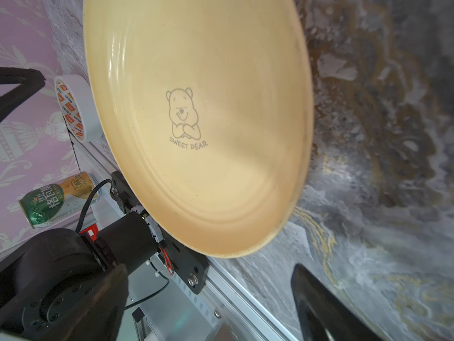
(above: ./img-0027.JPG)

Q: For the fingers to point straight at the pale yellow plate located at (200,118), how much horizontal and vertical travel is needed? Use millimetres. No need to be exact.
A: I'd say 6 mm to the left and 55 mm up.
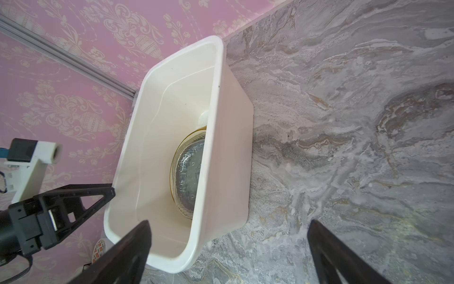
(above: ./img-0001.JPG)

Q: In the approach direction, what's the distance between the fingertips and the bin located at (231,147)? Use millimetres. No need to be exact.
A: Close to 179 mm.
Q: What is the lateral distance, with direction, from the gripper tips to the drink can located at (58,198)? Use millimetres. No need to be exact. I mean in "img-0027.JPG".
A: Roughly 268 mm to the left for the drink can located at (58,198).
